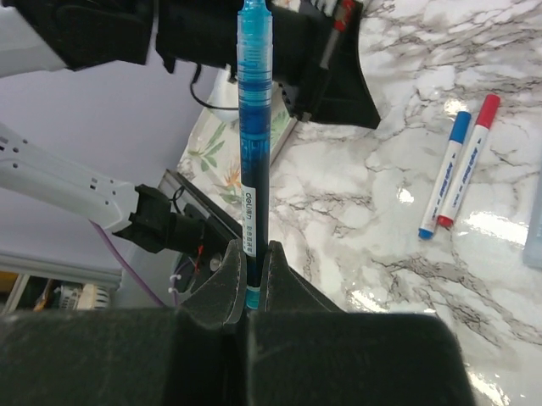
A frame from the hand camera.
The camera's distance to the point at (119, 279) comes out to 821 mm.
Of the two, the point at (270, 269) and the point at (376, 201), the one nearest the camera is the point at (270, 269).
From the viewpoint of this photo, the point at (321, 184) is 420 mm away.
